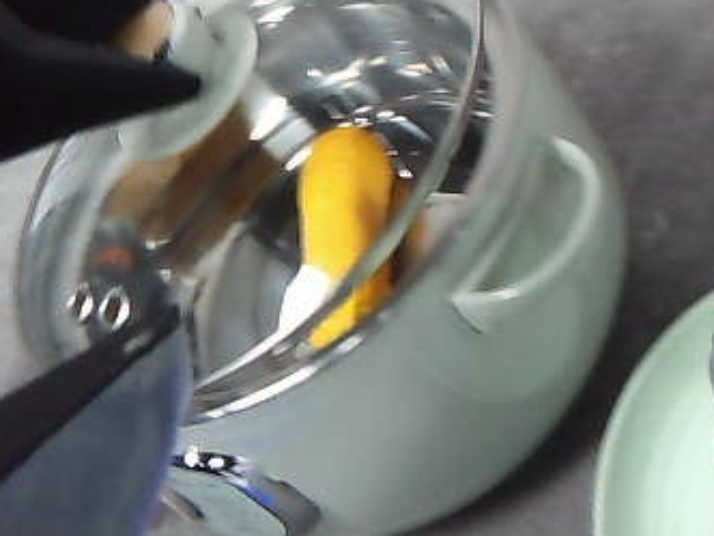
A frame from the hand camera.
Input: gripper pushed 0.51 m where it points... still short of the point near (345, 212)? Return JSON.
Output: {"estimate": false}
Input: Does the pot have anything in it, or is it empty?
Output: It is not empty; there is something inside it.
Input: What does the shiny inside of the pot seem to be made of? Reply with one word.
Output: Metal
Input: How much farther forward along the tool axis is the point near (500, 341) than the fingertips in m? Return JSON.
Output: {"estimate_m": 0.185}
Input: What is the Euclidean distance from the gripper fingertips to the raised lid near (394, 39) in m? Return JSON.
Output: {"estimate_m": 0.358}
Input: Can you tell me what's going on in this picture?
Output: A dark gripper is at a pale green pot with a shiny interior, which holds a rounded yellow object with a white patch, on a gray surface.
